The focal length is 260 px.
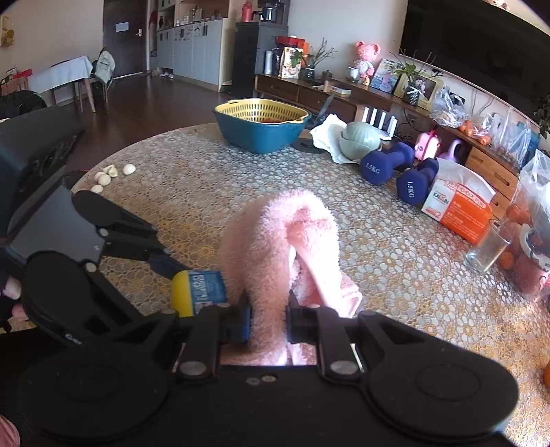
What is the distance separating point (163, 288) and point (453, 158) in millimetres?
1671

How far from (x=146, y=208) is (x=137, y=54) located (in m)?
5.407

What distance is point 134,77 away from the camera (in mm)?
3882

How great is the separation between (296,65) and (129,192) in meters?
2.263

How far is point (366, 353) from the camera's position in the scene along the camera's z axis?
75 millimetres

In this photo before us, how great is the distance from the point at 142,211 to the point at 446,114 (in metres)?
1.568

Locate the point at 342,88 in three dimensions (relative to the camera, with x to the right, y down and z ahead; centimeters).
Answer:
(55.5, -112.4, 168.6)

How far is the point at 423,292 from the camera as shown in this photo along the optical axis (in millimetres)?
277

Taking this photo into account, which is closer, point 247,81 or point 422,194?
point 422,194

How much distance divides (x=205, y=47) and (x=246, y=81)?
1034 mm

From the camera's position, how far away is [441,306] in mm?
263

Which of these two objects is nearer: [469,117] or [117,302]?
[117,302]

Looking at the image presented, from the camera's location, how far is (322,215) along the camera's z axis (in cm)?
15.4

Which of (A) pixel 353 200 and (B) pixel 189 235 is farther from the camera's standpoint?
(A) pixel 353 200

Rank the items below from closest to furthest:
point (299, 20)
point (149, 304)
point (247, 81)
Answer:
1. point (149, 304)
2. point (299, 20)
3. point (247, 81)

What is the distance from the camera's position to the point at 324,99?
5.788 feet

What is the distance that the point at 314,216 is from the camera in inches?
5.89

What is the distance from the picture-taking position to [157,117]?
2134 mm

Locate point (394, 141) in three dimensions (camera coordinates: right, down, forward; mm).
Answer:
(896, -672, 1608)

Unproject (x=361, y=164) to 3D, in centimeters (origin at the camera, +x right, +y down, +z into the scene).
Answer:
(17.3, -13.5, 45.5)

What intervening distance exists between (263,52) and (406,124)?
4.992 feet

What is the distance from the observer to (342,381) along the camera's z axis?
5.1 centimetres

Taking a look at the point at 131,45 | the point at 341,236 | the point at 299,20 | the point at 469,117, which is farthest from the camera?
the point at 131,45
